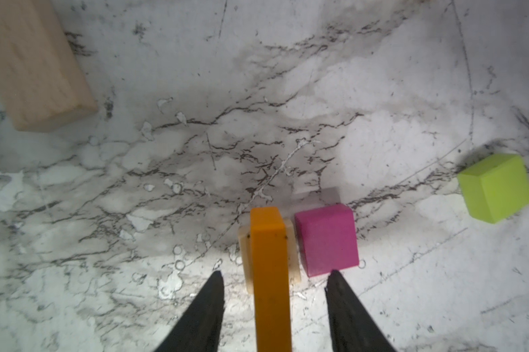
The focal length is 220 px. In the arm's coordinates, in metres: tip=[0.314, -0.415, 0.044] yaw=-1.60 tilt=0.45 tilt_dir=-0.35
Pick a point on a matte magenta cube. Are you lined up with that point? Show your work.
Matte magenta cube: pixel (325, 239)
Going straight down, the gripper lands at: (271, 286)
Offset right in the image ≈ 0.032 m
Offset up in the image ≈ 0.009 m
Image right, in the arm's axes = (cos(yaw), sin(yaw)) = (cos(-1.60), sin(-1.60)) = (-0.029, -1.000)
Image up, in the arm's axes = (-sin(yaw), cos(yaw)) = (1.000, -0.029)
Move = offset right × image right + offset up × image up = 0.032 × (-0.029, -1.000) + 0.009 × (1.000, -0.029) = (0.008, -0.032) m
New position = tip + move = (0.314, -0.415) + (0.008, -0.032) = (0.322, -0.447) m
Length of the move = √(0.008² + (-0.032)²) = 0.033 m
Lined up (within 0.02 m)? 0.033 ≥ 0.02, so no
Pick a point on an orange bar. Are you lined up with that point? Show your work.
Orange bar: pixel (269, 263)
Going straight down, the gripper lands at: (271, 286)
Offset right in the image ≈ -0.001 m
Offset up in the image ≈ 0.012 m
Image right, in the arm's axes = (cos(yaw), sin(yaw)) = (cos(-1.60), sin(-1.60)) = (-0.029, -1.000)
Image up, in the arm's axes = (-sin(yaw), cos(yaw)) = (1.000, -0.029)
Move = offset right × image right + offset up × image up = -0.001 × (-0.029, -1.000) + 0.012 × (1.000, -0.029) = (0.012, 0.001) m
New position = tip + move = (0.314, -0.415) + (0.012, 0.001) = (0.326, -0.414) m
Length of the move = √(0.012² + 0.001²) = 0.012 m
Lined up (within 0.02 m)? 0.012 < 0.02, so yes
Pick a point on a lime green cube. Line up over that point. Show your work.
Lime green cube: pixel (496, 186)
Going straight down, the gripper lands at: (271, 286)
Offset right in the image ≈ 0.135 m
Offset up in the image ≈ 0.033 m
Image right, in the arm's axes = (cos(yaw), sin(yaw)) = (cos(-1.60), sin(-1.60)) = (-0.029, -1.000)
Image up, in the arm's axes = (-sin(yaw), cos(yaw)) = (1.000, -0.029)
Move = offset right × image right + offset up × image up = 0.135 × (-0.029, -1.000) + 0.033 × (1.000, -0.029) = (0.029, -0.136) m
New position = tip + move = (0.314, -0.415) + (0.029, -0.136) = (0.343, -0.551) m
Length of the move = √(0.029² + (-0.136)²) = 0.139 m
Lined up before moving (within 0.02 m)? 0.139 ≥ 0.02, so no
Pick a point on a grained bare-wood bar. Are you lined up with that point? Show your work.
Grained bare-wood bar: pixel (23, 54)
Going straight down, the gripper lands at: (271, 286)
Offset right in the image ≈ -0.107 m
Offset up in the image ≈ 0.093 m
Image right, in the arm's axes = (cos(yaw), sin(yaw)) = (cos(-1.60), sin(-1.60)) = (-0.029, -1.000)
Image up, in the arm's axes = (-sin(yaw), cos(yaw)) = (1.000, -0.029)
Move = offset right × image right + offset up × image up = -0.107 × (-0.029, -1.000) + 0.093 × (1.000, -0.029) = (0.096, 0.104) m
New position = tip + move = (0.314, -0.415) + (0.096, 0.104) = (0.410, -0.311) m
Length of the move = √(0.096² + 0.104²) = 0.142 m
Lined up (within 0.02 m)? 0.142 ≥ 0.02, so no
